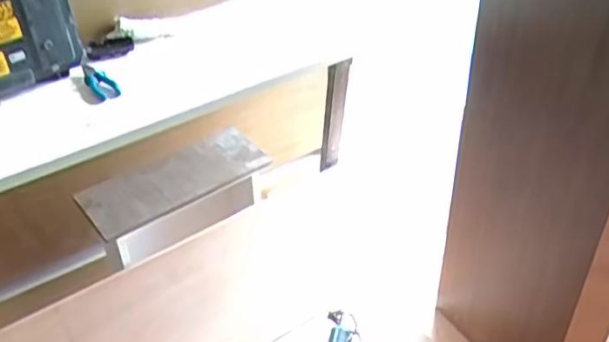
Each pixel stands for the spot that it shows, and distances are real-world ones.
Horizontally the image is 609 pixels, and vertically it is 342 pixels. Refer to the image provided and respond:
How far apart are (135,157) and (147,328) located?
42.9 centimetres

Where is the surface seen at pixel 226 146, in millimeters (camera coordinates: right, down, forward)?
(-203, -63, 1666)

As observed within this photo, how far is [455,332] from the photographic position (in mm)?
1755

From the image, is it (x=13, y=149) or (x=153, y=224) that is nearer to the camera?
(x=13, y=149)

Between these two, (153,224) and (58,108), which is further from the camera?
(153,224)

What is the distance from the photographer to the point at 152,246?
63.81 inches

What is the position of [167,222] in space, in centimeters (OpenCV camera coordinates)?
(-34.3, 12.9, 161.2)

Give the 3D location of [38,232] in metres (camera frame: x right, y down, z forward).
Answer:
(-0.684, 0.159, 1.654)

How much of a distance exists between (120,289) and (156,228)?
0.557ft

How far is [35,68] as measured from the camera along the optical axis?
4.454 ft

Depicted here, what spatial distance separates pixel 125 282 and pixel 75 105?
0.446 m

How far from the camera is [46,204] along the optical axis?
1.603m

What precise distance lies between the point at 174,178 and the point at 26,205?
1.224 ft

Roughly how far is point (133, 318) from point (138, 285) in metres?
0.088

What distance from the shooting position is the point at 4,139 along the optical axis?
1.330 metres

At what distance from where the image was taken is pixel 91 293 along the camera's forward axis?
1.505 m

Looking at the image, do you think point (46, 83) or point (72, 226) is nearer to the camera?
point (46, 83)

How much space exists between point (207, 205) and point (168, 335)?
0.347 m

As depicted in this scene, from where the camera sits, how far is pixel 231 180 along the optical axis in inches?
63.15

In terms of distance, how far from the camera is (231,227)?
1.639 m

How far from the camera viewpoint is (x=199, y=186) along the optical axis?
63.23 inches
